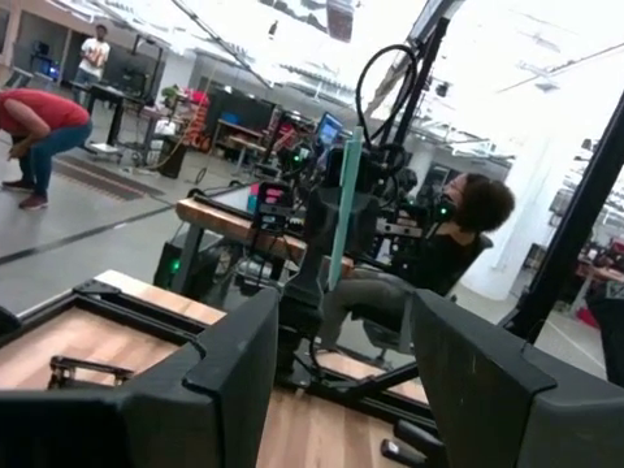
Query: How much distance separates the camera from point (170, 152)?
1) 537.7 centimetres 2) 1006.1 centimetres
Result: 1)
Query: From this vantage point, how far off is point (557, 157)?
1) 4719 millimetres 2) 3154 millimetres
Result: 1)
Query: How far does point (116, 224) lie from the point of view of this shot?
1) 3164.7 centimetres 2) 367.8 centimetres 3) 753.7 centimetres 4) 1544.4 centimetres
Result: 2)
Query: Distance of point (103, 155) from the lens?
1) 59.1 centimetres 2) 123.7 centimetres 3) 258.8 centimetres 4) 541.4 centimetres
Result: 4)
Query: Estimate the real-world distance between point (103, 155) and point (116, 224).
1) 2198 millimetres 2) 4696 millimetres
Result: 1)
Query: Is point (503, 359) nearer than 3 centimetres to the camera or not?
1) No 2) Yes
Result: 1)
